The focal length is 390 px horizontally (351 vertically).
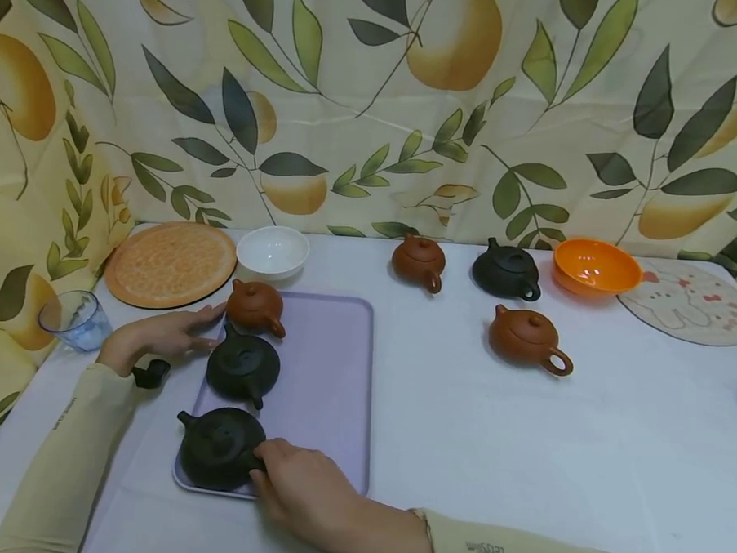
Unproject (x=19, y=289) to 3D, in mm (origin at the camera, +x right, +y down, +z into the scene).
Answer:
(-415, 17, 404)

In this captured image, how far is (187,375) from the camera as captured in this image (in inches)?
18.57

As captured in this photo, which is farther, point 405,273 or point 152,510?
point 405,273

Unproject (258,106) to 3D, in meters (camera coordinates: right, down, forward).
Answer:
(-0.144, -0.248, 0.498)

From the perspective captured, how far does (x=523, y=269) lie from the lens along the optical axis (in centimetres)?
61.1

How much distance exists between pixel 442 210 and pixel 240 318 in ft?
1.176

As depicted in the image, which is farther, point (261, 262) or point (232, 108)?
point (261, 262)

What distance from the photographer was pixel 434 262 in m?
0.596

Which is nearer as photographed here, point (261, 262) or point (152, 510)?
point (152, 510)

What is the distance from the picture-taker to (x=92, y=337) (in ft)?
1.565

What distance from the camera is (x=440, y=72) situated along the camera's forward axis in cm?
48.3

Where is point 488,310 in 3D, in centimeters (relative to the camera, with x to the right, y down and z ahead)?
(17.3, 5.6, 61.4)

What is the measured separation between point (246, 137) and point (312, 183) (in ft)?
0.402

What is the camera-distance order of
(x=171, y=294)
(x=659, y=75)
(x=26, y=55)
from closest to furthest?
(x=26, y=55)
(x=659, y=75)
(x=171, y=294)

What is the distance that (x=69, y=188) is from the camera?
1.470ft

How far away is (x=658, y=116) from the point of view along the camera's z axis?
52.1cm

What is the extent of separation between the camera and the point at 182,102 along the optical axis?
0.489 m

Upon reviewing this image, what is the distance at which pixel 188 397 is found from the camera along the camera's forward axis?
0.452 m

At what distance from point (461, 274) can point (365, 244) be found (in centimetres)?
16.6

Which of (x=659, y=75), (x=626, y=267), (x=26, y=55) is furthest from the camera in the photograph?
(x=626, y=267)

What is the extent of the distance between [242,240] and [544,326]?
0.444m

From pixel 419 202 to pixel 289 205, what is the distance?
0.207 meters

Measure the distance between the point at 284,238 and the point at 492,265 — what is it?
0.318 meters
